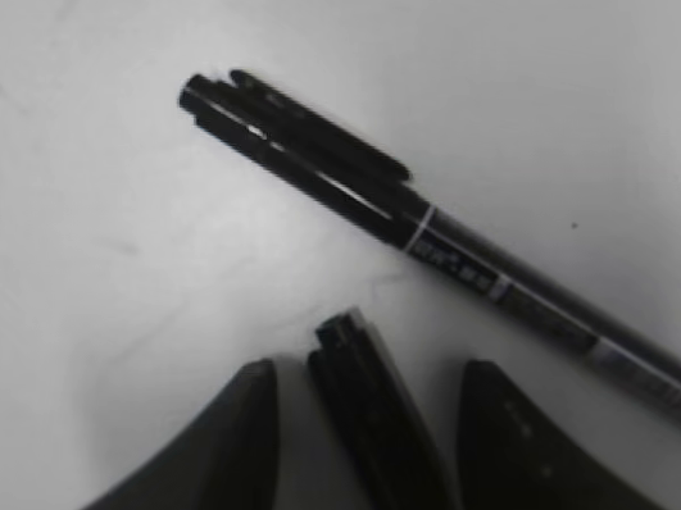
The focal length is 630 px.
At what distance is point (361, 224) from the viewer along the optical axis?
0.113 metres

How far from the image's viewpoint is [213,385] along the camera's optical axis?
12.2cm

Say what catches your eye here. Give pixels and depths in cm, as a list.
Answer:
- black pen [380, 428]: 11.6 cm

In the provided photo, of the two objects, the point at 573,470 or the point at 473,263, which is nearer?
the point at 573,470

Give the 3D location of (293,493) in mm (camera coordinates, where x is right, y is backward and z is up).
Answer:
(-9, -124, -46)

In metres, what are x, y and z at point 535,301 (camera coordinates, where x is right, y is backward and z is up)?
(0.034, -0.110, -0.008)

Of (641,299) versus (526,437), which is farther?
(641,299)

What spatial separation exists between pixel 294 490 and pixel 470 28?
0.092 m

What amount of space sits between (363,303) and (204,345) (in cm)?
3.1

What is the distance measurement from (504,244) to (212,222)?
0.178ft

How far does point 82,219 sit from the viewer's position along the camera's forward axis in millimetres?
120

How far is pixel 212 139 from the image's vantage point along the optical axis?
0.117 m

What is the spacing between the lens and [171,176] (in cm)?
11.8

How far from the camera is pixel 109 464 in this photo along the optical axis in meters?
0.125

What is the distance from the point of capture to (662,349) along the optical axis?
0.372 feet

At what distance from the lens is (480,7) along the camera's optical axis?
0.111 metres

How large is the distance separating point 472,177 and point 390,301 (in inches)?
1.08
